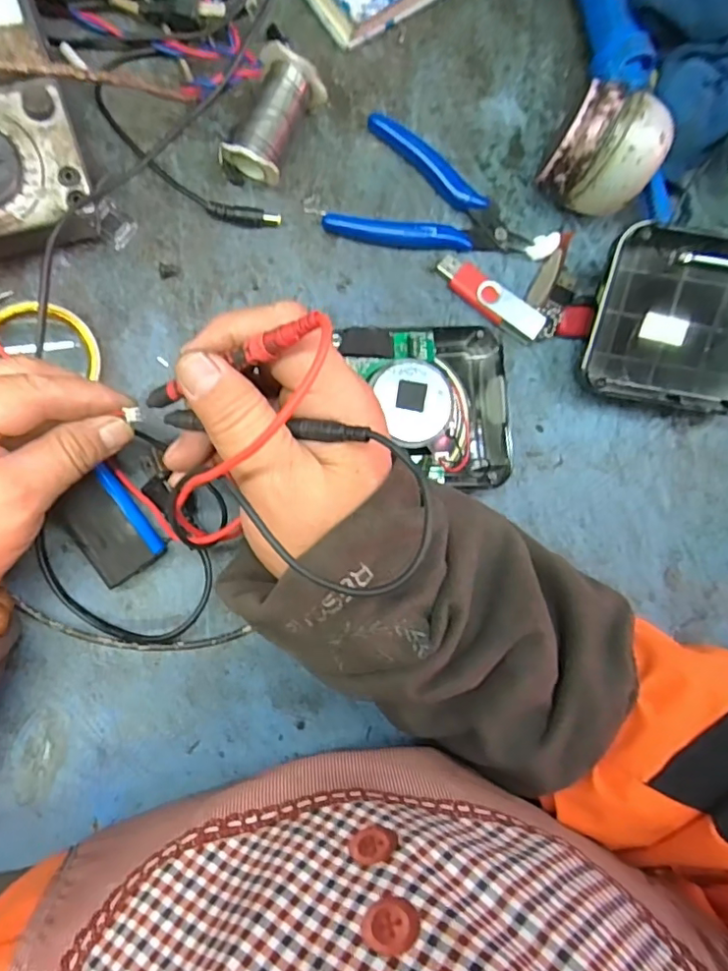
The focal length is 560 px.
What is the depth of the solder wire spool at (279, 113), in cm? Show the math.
Edge pixels: (302, 55), (247, 179)
Physical size across the line of sight ≈ 8.1 cm
Apparent size = √((302 - 247)² + (179 - 55)²) = 136 px
Depth = focal length × physical size / apparent size = 560 × 8.1 / 136 = 33.4 cm
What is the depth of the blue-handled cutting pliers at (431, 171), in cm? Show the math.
Edge pixels: (321, 218), (561, 240)
Physical size across the line of sight ≈ 15.0 cm
Apparent size = √((561 - 321)² + (240 - 218)²) = 241 px
Depth = focal length × physical size / apparent size = 560 × 15.0 / 241 = 34.9 cm
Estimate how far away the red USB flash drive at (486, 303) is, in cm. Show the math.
Edge pixels: (439, 261), (544, 336)
Physical size across the line of sight ≈ 7.9 cm
Apparent size = √((544 - 439)² + (336 - 261)²) = 129 px
Depth = focal length × physical size / apparent size = 560 × 7.9 / 129 = 34.3 cm
